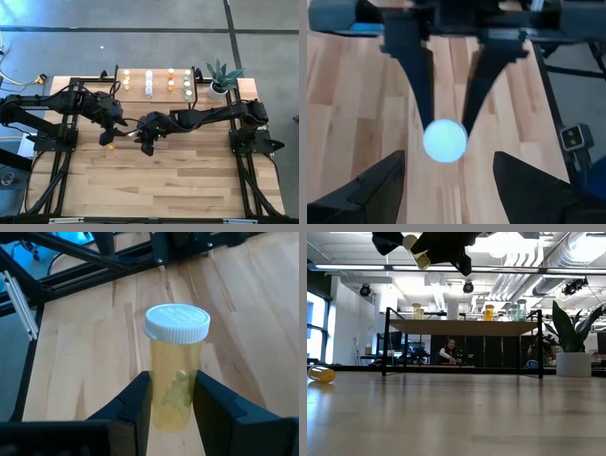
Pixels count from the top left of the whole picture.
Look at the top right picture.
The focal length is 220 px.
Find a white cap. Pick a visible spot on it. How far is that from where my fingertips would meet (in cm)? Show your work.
Where the fingertips would meet: at (453, 161), depth ≈ 11.0 cm
White cap: at (446, 140), depth ≈ 12.6 cm
Forward = object depth - fingertip depth = 12.6 - 11.0 = 1.6 cm
Right of the fingertips ≈ -0.3 cm
Down from the fingertips ≈ -0.9 cm
Distance = √(forward² + right² + down²) = √(1.6² + (-0.3)² + (-0.9)²) = 1.9 cm
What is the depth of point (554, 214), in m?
0.06
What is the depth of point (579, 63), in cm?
195.6
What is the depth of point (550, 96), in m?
0.51
